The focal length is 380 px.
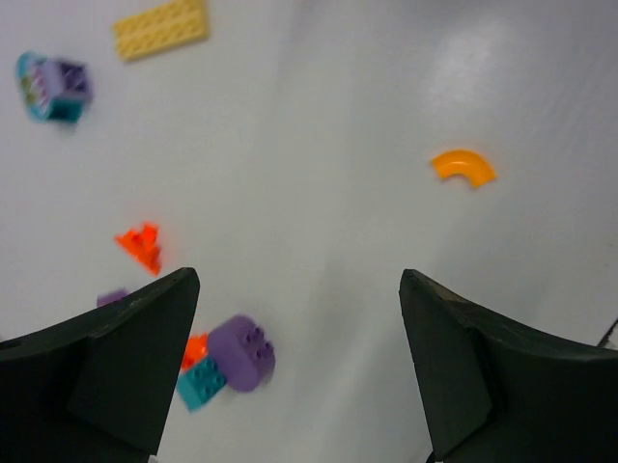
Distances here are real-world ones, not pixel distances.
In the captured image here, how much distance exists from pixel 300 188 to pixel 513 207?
150 mm

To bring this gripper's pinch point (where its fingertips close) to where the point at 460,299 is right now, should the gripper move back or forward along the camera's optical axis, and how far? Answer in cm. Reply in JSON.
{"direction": "back", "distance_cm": 4.0}

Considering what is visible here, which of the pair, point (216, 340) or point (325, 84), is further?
point (216, 340)

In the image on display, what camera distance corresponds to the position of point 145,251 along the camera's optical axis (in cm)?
36.5

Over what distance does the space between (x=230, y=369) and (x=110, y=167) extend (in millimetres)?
224

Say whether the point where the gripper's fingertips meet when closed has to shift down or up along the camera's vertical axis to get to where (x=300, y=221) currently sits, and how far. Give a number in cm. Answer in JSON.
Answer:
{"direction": "up", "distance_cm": 2.8}

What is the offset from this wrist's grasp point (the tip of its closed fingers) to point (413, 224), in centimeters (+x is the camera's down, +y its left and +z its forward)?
(-2.5, -7.9, 12.1)

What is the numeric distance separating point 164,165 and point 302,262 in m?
0.155

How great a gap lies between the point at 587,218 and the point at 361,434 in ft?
0.789

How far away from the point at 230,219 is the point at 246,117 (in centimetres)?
8.6

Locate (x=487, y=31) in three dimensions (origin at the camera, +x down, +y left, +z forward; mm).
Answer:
(-127, -108, 230)

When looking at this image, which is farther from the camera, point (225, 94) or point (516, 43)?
point (225, 94)

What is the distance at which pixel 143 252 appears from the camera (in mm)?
365

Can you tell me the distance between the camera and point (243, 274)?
33.2 cm

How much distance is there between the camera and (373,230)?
0.282 m

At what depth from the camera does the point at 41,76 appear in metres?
0.333

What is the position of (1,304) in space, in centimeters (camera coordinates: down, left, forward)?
(8.7, 39.6, 47.6)

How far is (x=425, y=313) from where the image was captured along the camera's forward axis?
118mm

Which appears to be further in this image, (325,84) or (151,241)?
(151,241)

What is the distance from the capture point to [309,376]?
1.081ft

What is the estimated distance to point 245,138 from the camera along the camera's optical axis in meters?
0.304

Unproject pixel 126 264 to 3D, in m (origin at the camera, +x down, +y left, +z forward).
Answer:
(0.029, 0.189, 0.382)

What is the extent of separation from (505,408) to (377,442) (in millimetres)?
288

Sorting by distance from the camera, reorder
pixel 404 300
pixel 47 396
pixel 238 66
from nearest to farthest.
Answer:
pixel 47 396, pixel 404 300, pixel 238 66

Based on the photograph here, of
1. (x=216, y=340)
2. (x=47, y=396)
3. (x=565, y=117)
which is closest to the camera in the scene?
(x=47, y=396)

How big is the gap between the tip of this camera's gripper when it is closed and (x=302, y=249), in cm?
15.7

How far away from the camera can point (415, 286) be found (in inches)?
5.09
